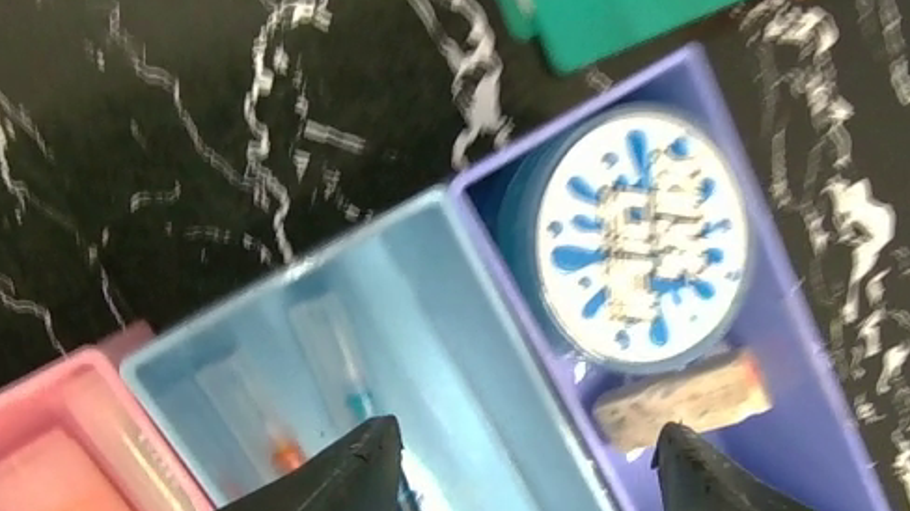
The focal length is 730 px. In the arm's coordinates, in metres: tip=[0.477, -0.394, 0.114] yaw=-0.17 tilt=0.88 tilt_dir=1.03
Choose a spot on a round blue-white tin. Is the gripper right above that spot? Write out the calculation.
Round blue-white tin: pixel (625, 235)
Where the gripper would land: (422, 384)
Gap right in the image ~ 0.030 m
Gap up in the image ~ 0.043 m
Image right, in the arm's axes = (cos(yaw), sin(yaw)) = (cos(-0.17), sin(-0.17)) = (0.986, -0.169)
Image up, in the arm's axes = (-sin(yaw), cos(yaw)) = (0.169, 0.986)
Move = gap right * image right + gap up * image up = 0.030 * (0.986, -0.169) + 0.043 * (0.169, 0.986) = (0.037, 0.037) m
Target = tip + move = (0.477, -0.394) + (0.037, 0.037) = (0.514, -0.357) m
Distance to move = sqrt(0.037**2 + 0.037**2) = 0.052 m
Lined up (within 0.02 m)? 0.052 >= 0.02, so no
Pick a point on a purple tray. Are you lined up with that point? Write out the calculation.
Purple tray: pixel (804, 446)
Where the gripper would land: (422, 384)
Gap right in the image ~ 0.115 m
Gap up in the image ~ -0.019 m
Image right, in the arm's axes = (cos(yaw), sin(yaw)) = (cos(-0.17), sin(-0.17)) = (0.986, -0.169)
Image up, in the arm's axes = (-sin(yaw), cos(yaw)) = (0.169, 0.986)
Move = gap right * image right + gap up * image up = 0.115 * (0.986, -0.169) + (-0.019) * (0.169, 0.986) = (0.110, -0.038) m
Target = tip + move = (0.477, -0.394) + (0.110, -0.038) = (0.587, -0.432) m
Distance to move = sqrt(0.110**2 + (-0.038)**2) = 0.116 m
Lined up (within 0.02 m)? 0.116 >= 0.02, so no
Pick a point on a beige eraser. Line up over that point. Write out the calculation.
Beige eraser: pixel (716, 390)
Where the gripper would land: (422, 384)
Gap right in the image ~ 0.083 m
Gap up in the image ~ 0.000 m
Image right, in the arm's axes = (cos(yaw), sin(yaw)) = (cos(-0.17), sin(-0.17)) = (0.986, -0.169)
Image up, in the arm's axes = (-sin(yaw), cos(yaw)) = (0.169, 0.986)
Move = gap right * image right + gap up * image up = 0.083 * (0.986, -0.169) + 0.000 * (0.169, 0.986) = (0.082, -0.014) m
Target = tip + move = (0.477, -0.394) + (0.082, -0.014) = (0.559, -0.408) m
Distance to move = sqrt(0.082**2 + (-0.014)**2) = 0.083 m
Lined up to begin with (within 0.02 m)? 0.083 >= 0.02, so no
